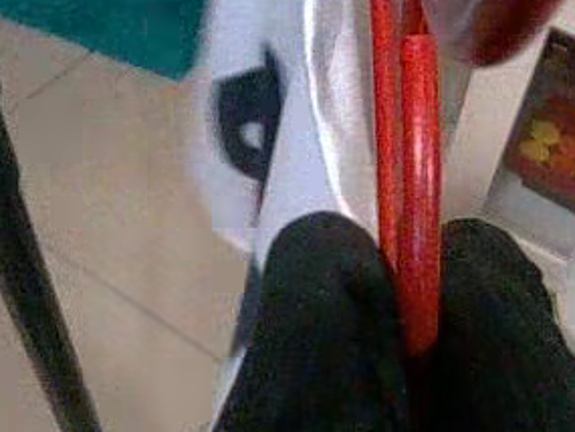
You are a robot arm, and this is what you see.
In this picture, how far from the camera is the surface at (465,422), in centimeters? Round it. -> About 7 centimeters.
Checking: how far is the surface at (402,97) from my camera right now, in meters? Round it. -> About 0.08 meters.
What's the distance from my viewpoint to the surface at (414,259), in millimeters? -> About 76 millimeters.
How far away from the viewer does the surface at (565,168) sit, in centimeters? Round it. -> About 90 centimeters.
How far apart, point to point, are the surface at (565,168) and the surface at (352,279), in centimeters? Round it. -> About 88 centimeters.
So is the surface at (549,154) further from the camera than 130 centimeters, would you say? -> No.
